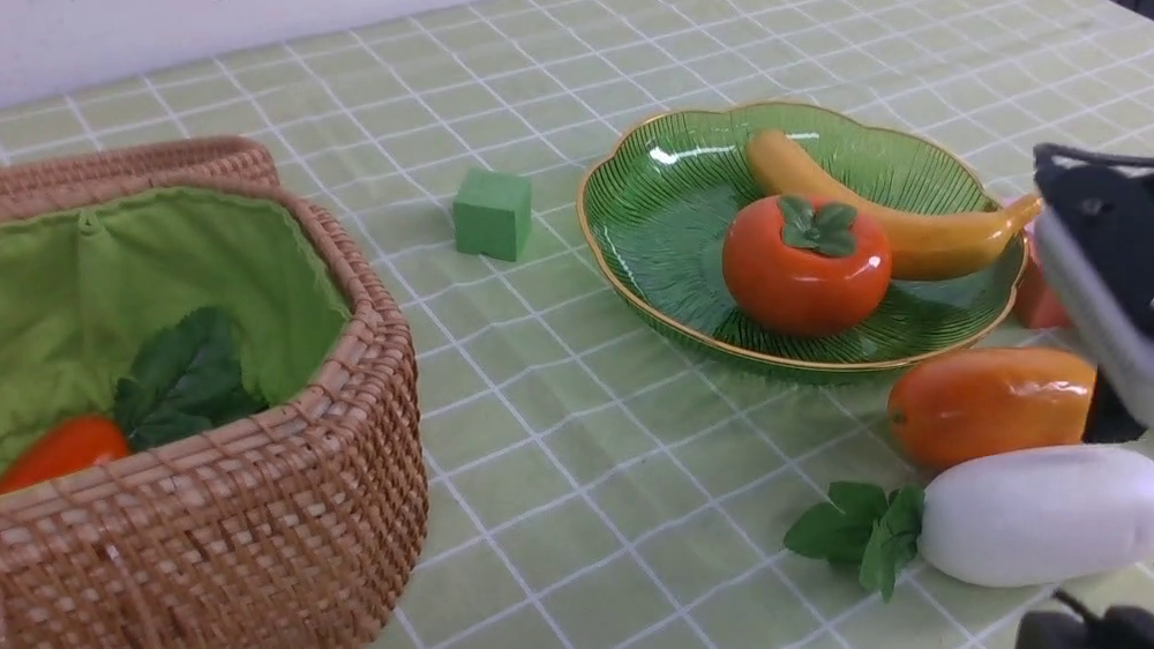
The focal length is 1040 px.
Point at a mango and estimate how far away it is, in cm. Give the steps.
Pixel: (990, 403)
Edges: (982, 348), (1003, 452)
Size in pixels = √((1003 - 982)² + (452 - 348)²) = 106 px
True size ≈ 4.7 cm
Distance = focal length × true size / size in pixels = 1040 × 4.7 / 106 = 46.1 cm
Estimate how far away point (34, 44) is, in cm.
63.5
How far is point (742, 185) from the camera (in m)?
0.624
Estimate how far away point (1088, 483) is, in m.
0.412
